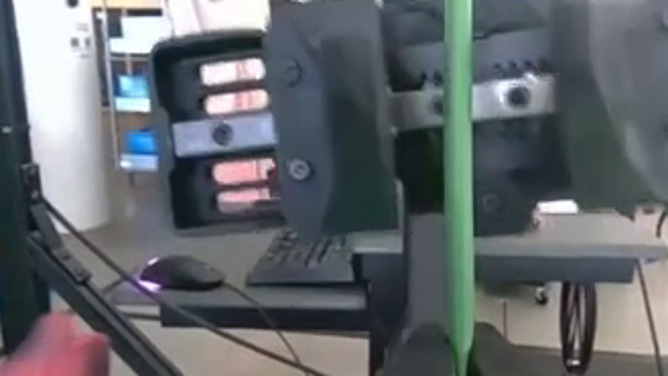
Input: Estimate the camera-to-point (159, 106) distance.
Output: 7.6 in.
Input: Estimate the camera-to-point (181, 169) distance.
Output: 7.7 in.
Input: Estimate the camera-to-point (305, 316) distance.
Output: 35.0 in.
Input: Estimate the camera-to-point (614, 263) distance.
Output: 35.3 in.
